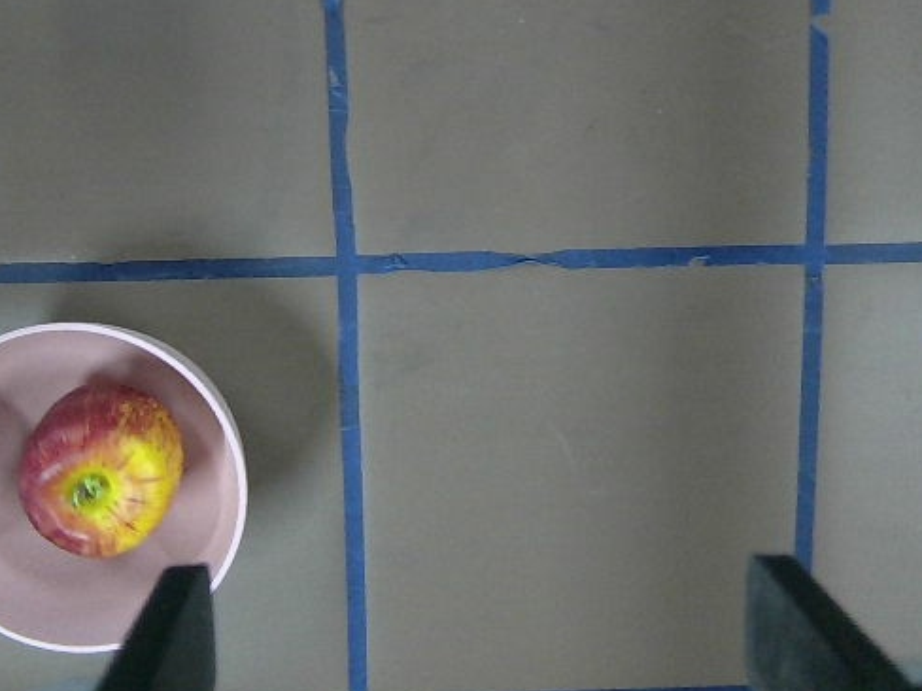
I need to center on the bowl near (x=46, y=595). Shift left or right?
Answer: Left
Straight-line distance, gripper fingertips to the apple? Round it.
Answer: 11 inches
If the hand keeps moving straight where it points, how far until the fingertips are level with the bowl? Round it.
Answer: 10 inches
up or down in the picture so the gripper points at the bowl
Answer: Down
